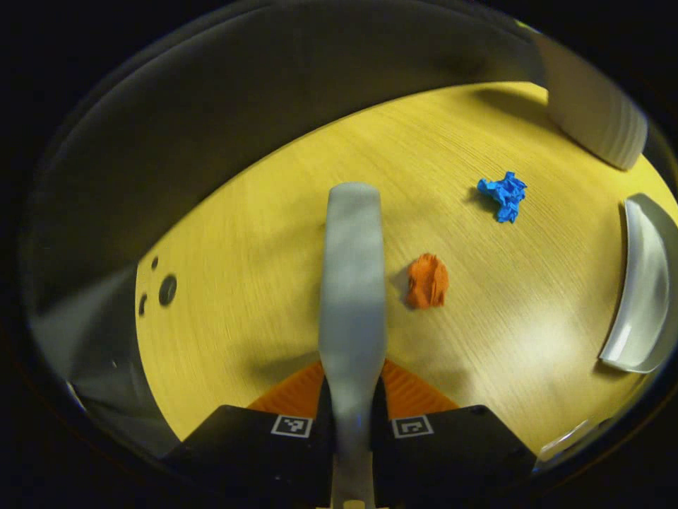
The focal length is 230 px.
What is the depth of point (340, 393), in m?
0.095
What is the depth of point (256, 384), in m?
0.148
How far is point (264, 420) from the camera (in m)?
0.061
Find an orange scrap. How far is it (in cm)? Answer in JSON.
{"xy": [427, 281], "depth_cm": 14.6}
